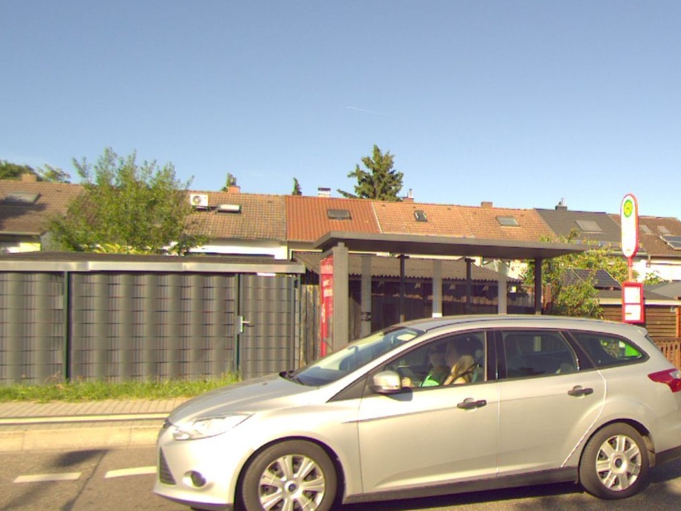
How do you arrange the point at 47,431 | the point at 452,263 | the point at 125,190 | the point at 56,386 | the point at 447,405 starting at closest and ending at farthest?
the point at 447,405, the point at 47,431, the point at 56,386, the point at 452,263, the point at 125,190

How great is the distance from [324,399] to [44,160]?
74851mm

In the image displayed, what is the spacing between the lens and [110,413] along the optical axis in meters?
8.20

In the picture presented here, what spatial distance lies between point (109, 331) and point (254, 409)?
24.2ft

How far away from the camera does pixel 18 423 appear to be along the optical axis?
25.2 ft

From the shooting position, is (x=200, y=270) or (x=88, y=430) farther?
(x=200, y=270)

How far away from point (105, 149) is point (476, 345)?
2136 cm

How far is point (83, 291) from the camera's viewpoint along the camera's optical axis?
37.2 ft

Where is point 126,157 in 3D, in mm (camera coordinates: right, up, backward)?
(-7151, 3161, -25296)

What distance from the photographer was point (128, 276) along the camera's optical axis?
11.6 meters

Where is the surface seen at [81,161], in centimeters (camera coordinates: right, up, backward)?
(-820, 287, -2430)

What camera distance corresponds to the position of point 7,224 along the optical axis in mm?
31261

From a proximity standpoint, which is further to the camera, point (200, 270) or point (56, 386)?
point (200, 270)

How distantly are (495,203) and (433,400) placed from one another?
3672cm

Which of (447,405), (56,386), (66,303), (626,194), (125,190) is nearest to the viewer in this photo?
(447,405)

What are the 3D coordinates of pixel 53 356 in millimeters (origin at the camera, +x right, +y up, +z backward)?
(-4265, -1504, -11143)

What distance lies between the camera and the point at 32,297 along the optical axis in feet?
36.5

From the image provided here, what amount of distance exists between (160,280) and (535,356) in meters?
7.28

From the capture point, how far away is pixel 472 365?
211 inches

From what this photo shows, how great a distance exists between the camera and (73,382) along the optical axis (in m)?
10.4

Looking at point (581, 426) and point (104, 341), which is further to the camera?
point (104, 341)

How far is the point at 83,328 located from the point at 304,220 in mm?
24556

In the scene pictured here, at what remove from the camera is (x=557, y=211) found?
39.6 meters
